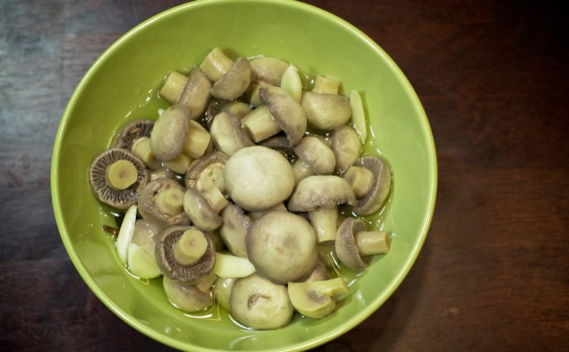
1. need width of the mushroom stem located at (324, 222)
0.6 inches
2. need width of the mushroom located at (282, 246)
1.5 inches
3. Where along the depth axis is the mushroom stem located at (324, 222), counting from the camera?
16.1 inches
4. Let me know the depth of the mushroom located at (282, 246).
15.2 inches
